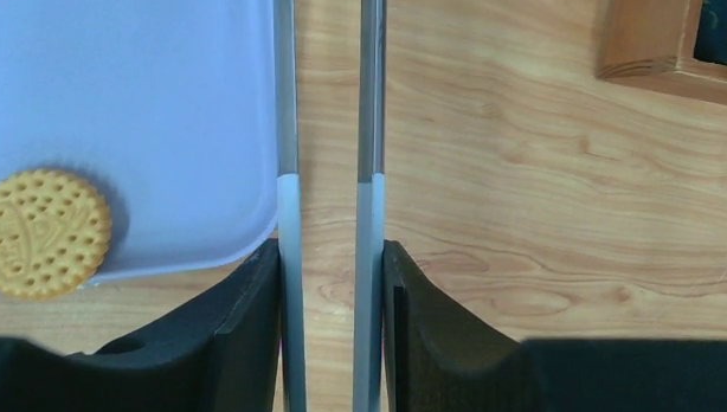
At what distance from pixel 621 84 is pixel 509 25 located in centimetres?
6.5

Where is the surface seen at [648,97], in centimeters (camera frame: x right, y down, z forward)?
(14.4, -5.5, 25.6)

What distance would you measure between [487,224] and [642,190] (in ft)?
0.29

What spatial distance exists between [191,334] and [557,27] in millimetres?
224

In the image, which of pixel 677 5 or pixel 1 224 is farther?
pixel 677 5

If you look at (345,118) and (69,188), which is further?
(345,118)

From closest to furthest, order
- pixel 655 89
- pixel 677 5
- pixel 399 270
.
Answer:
pixel 399 270 < pixel 677 5 < pixel 655 89

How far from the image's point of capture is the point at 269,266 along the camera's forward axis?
4.63 inches

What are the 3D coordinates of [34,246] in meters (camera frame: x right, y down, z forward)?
(-0.120, 0.015, 0.183)

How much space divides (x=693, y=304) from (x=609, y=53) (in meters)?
0.15

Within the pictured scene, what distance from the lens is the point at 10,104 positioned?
18.9 centimetres

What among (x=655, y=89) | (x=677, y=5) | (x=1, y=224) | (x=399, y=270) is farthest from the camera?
(x=655, y=89)

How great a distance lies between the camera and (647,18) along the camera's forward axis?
0.715 ft

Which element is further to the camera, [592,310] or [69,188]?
[592,310]

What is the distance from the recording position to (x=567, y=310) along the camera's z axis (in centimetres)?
26.4

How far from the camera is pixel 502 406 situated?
0.04 meters

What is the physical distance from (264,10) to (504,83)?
11.4cm

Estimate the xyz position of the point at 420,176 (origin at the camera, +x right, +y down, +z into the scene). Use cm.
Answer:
(2.6, -1.4, 23.5)

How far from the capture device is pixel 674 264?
0.28 meters

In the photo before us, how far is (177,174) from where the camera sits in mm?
207

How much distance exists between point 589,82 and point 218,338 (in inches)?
9.03

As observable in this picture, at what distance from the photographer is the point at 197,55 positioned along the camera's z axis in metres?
0.20

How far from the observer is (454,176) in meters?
0.24
